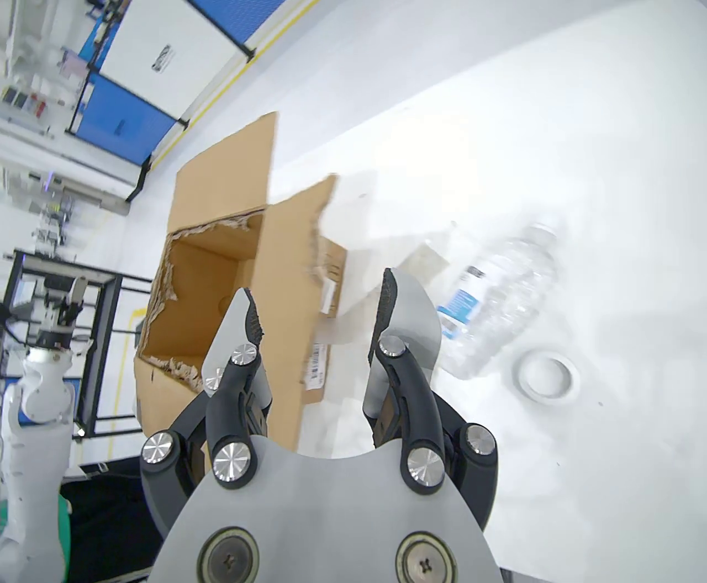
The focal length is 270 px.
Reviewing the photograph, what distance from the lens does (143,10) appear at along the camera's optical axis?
2.155 metres

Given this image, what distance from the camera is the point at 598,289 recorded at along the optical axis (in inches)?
9.20

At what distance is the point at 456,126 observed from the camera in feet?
1.181

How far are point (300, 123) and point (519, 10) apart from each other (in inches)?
54.48

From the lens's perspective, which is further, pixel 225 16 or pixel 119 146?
pixel 119 146

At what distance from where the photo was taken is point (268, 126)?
1.029 ft

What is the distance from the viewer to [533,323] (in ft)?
0.849

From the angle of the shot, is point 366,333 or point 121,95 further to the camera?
point 121,95

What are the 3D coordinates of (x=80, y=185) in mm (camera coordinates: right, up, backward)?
(-3943, 1457, -3817)

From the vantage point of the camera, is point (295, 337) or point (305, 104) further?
point (305, 104)

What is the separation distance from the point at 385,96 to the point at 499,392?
1661mm

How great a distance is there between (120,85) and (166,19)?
1109 mm

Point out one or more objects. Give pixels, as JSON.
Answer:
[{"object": "white ring", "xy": [546, 378]}, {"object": "clear water bottle", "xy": [500, 298]}]

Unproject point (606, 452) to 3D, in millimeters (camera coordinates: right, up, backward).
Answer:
(233, -150, -202)

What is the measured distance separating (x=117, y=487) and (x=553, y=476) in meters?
0.992

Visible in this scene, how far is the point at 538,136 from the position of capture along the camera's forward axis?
0.293 m

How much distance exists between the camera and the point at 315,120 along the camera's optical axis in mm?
1782

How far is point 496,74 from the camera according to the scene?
337mm
